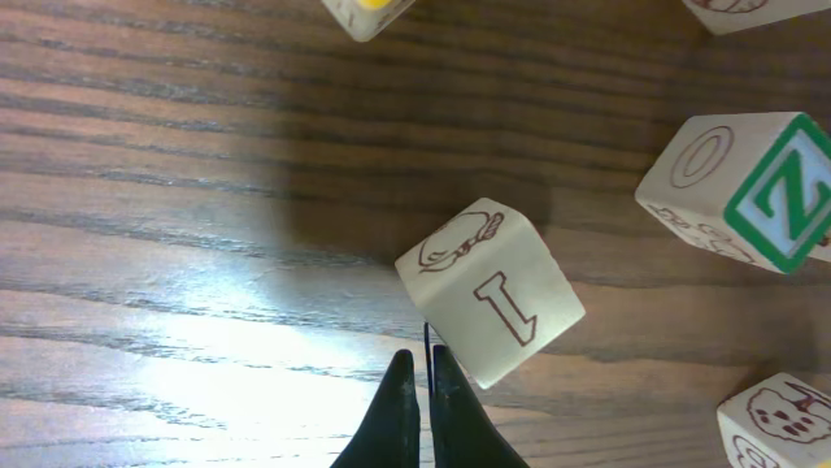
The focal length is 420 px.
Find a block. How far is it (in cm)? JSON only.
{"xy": [486, 284], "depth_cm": 9.0}
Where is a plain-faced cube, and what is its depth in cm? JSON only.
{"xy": [774, 417], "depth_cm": 13.9}
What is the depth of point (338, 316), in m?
0.118
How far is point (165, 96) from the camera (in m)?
0.098
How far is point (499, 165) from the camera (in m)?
0.116
